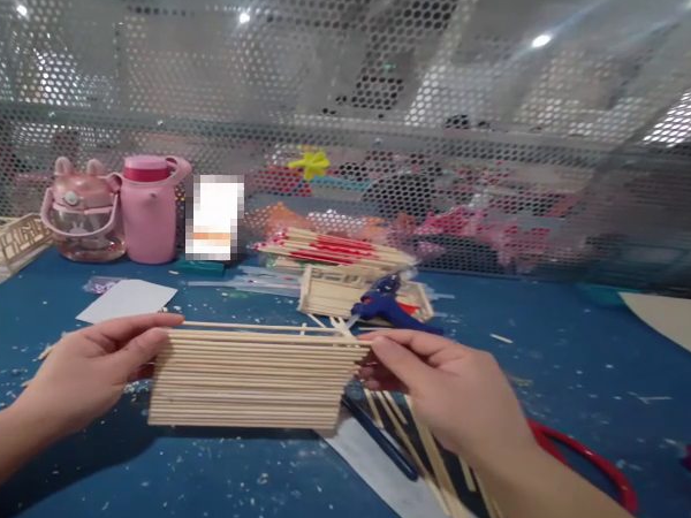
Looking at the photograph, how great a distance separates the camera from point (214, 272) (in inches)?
21.63

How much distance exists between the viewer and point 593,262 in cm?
84.1

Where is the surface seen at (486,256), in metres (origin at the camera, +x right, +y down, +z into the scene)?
(0.225, 0.004, 0.773)

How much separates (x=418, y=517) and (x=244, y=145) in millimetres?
584

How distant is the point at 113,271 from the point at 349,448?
44.8 cm

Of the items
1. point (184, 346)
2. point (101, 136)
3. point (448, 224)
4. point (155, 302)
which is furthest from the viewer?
point (448, 224)

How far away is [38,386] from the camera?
16.0 centimetres

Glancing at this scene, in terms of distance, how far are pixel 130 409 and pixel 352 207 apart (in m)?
0.642

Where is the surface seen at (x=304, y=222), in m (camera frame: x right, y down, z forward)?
(-0.084, -0.097, 0.777)

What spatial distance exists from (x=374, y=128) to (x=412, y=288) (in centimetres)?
29.7

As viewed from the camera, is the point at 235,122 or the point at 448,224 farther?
the point at 448,224

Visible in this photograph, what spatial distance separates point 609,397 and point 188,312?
1.546ft

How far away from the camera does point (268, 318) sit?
46.1 centimetres

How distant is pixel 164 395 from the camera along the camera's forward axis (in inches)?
8.99

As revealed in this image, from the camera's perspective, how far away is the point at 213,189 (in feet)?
1.902

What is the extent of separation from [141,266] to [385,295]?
1.202 ft

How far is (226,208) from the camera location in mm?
575

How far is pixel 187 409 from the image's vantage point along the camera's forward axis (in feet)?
0.773

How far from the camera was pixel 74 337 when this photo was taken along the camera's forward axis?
0.623ft

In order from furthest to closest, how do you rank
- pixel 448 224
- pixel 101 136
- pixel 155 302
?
pixel 448 224, pixel 101 136, pixel 155 302

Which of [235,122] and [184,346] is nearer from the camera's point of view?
[184,346]

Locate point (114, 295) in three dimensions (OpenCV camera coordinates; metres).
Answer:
(-0.296, 0.055, 0.417)

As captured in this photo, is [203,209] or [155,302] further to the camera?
[203,209]
